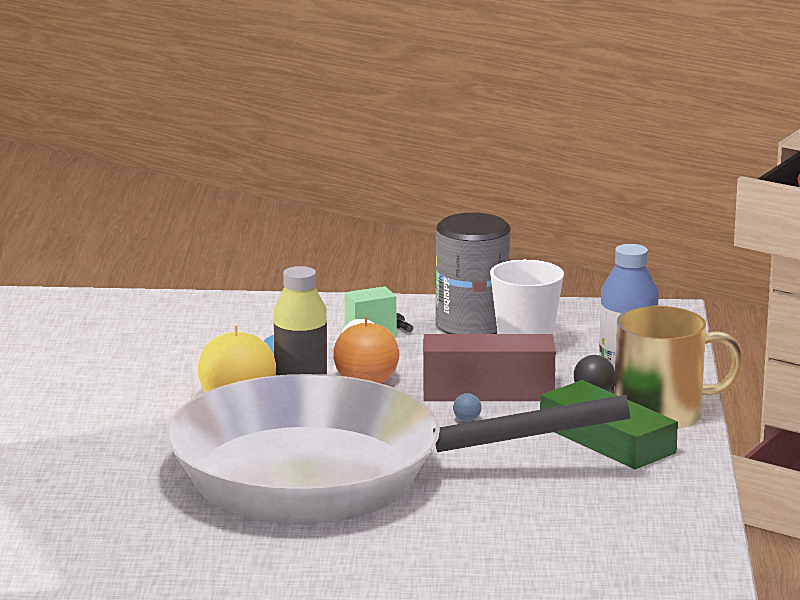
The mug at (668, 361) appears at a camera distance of 2.32 metres.
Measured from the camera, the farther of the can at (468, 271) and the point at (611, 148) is the point at (611, 148).
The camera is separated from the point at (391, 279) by 5.11 metres.
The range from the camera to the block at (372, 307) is 2.52 metres.
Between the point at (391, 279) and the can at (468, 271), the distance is 2.60 metres.
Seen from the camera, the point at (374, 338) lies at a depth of 2.40 metres.
